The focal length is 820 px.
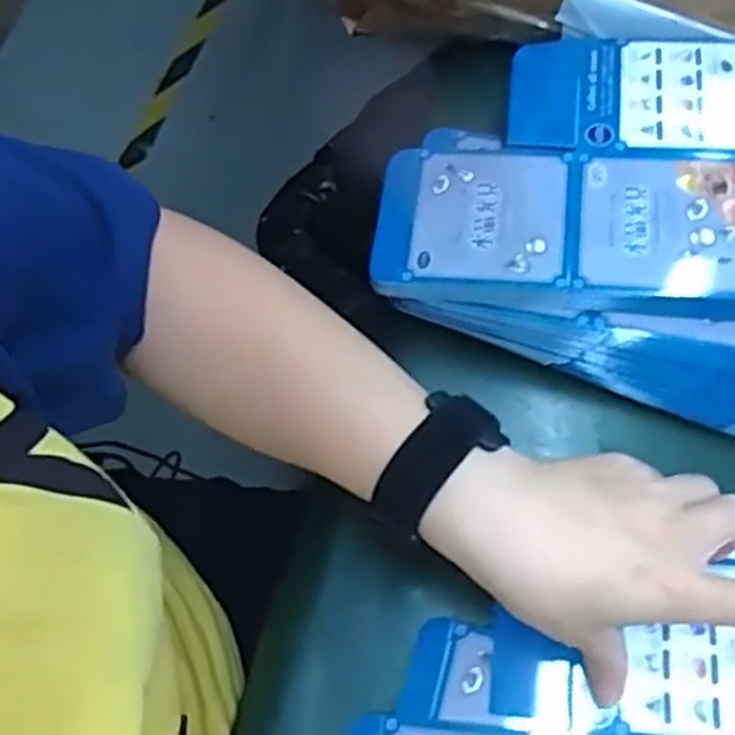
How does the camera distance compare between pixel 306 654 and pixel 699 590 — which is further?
pixel 306 654

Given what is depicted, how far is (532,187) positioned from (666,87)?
0.305 feet

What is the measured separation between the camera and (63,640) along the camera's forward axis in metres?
0.240

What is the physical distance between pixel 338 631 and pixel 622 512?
153 millimetres

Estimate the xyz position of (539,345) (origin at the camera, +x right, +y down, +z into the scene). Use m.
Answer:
(0.085, -0.011, 0.395)

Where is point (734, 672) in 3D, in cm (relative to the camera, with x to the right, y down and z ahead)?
(16.0, 13.3, 34.9)

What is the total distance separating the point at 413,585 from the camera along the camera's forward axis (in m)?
0.388

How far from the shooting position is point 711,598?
0.300 metres

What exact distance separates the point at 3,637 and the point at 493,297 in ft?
0.798

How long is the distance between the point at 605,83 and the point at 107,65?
1.177 m

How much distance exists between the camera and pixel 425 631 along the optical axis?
377 millimetres

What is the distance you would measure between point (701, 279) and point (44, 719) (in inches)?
11.86

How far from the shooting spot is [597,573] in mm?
298

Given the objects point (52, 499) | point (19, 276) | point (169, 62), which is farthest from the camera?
point (169, 62)

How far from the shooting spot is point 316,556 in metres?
0.411

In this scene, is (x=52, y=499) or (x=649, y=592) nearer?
(x=52, y=499)

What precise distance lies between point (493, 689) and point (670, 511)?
0.386 feet

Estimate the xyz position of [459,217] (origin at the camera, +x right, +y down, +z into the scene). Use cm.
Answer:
(4.5, -7.3, 39.3)

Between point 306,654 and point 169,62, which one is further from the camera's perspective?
point 169,62

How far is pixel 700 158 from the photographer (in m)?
0.381

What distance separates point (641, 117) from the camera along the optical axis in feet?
1.303

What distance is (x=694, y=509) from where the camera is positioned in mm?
323

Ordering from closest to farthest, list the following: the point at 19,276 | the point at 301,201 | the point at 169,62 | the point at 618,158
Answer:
1. the point at 19,276
2. the point at 618,158
3. the point at 301,201
4. the point at 169,62
